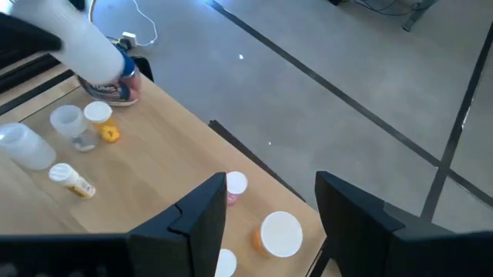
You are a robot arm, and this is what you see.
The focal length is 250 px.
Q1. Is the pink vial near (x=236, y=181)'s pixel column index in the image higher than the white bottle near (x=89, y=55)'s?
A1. yes

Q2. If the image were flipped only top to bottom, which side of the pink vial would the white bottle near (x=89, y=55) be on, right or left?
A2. left

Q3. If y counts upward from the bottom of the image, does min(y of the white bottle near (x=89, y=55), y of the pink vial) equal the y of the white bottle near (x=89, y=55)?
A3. no

